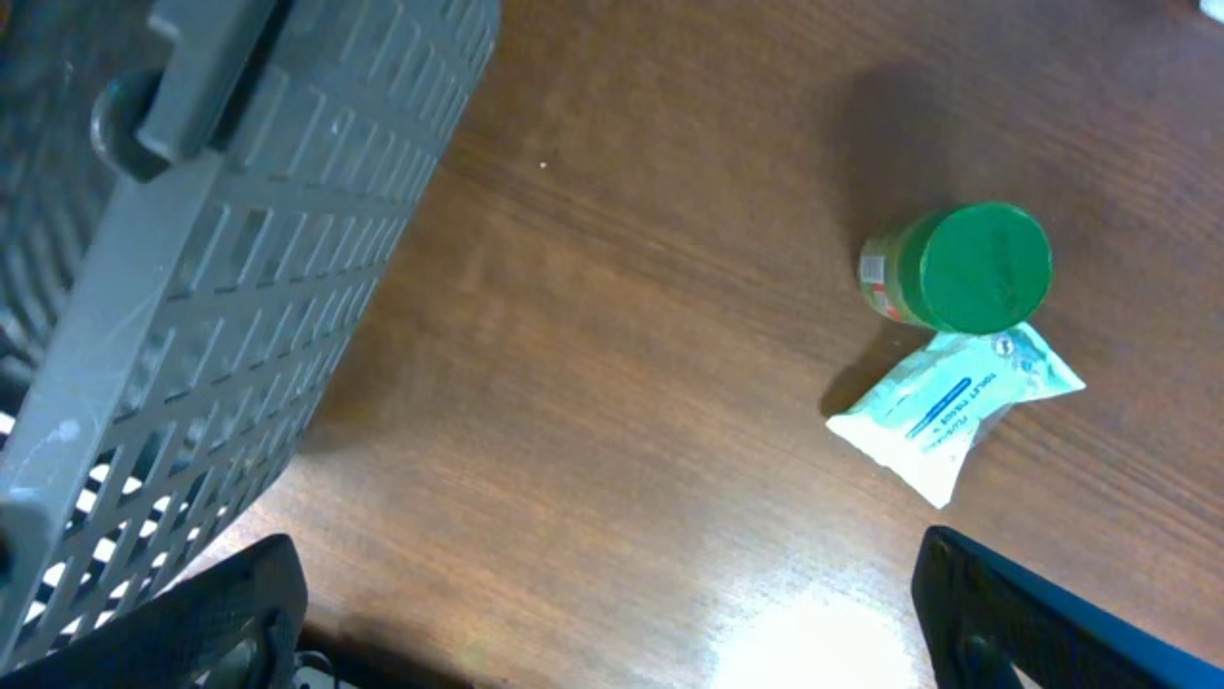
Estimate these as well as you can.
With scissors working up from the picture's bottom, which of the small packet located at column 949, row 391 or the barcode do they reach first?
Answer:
The small packet.
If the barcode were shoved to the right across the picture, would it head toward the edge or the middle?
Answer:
The edge.
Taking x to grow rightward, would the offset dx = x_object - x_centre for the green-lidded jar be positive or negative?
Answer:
Positive.
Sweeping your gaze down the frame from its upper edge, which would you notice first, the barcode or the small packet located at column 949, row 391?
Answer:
The barcode.
